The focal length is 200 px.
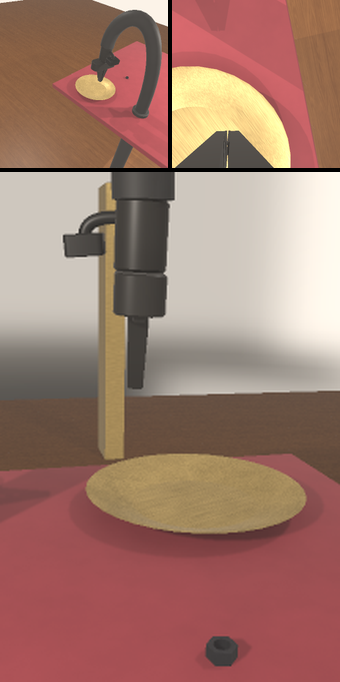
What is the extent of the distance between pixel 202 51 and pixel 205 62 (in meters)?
0.01

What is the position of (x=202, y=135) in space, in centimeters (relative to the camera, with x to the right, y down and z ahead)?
(-7.0, 6.8, 26.2)

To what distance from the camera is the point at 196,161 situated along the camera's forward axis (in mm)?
95

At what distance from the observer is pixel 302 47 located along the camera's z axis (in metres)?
1.15

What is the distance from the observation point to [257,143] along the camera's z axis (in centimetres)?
26.7

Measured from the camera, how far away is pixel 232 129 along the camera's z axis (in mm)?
266

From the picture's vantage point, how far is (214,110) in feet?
0.86

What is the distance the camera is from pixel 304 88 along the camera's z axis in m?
1.18

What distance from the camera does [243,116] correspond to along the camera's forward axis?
26.1cm

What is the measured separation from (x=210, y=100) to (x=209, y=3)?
0.12 m

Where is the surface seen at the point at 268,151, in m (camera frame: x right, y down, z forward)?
(0.015, 0.087, 0.266)

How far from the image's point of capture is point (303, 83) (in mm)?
1175

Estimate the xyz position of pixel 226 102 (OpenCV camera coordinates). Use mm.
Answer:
(-37, 23, 256)

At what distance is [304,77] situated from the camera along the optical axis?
117.2cm
